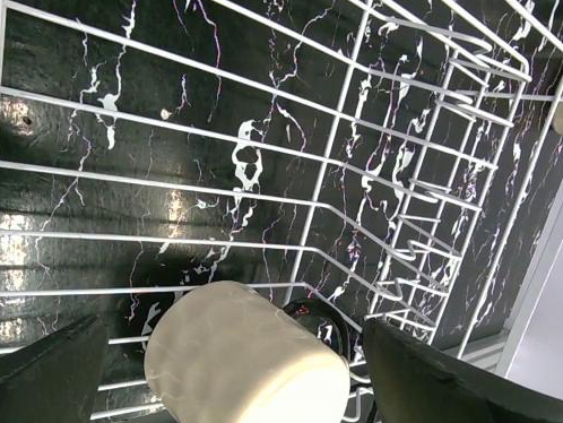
Q1. How far off are the gripper fingertips from the glossy cream ceramic mug? I need it in millimetres.
A1. Around 55 mm.

